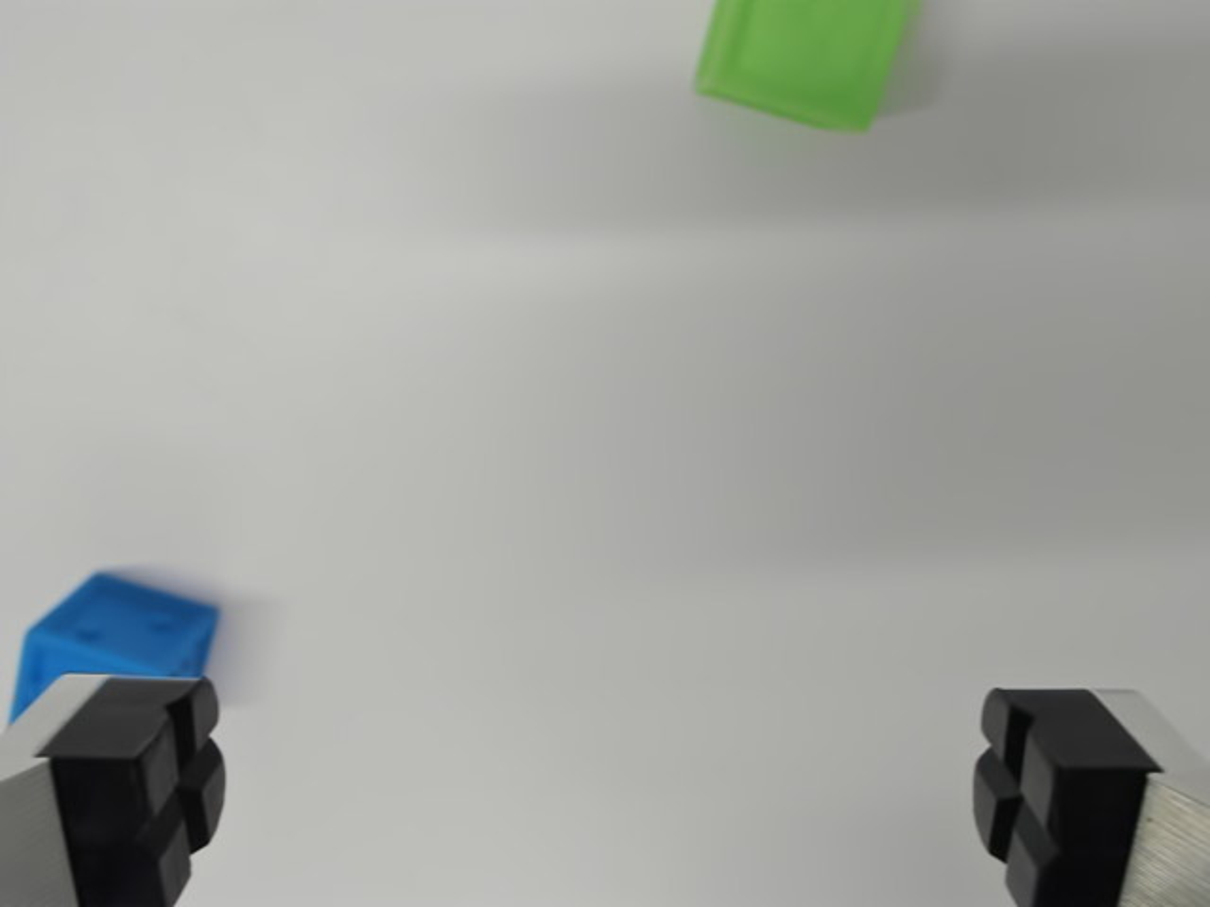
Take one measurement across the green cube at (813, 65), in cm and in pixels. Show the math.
Actual span ≈ 6.0 cm
Endpoints: (700, 65), (891, 65)
Apparent span = 891 - 700 = 191 px
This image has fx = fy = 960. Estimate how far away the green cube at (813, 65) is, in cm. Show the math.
Distance = focal length * actual span / apparent span = 960 * 6.0 / 191 = 30.2 cm
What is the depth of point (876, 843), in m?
0.45
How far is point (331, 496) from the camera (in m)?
0.40
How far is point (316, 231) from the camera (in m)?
0.36
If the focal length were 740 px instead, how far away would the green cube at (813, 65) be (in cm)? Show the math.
Distance = focal length * actual span / apparent span = 740 * 6.0 / 191 = 23.2 cm
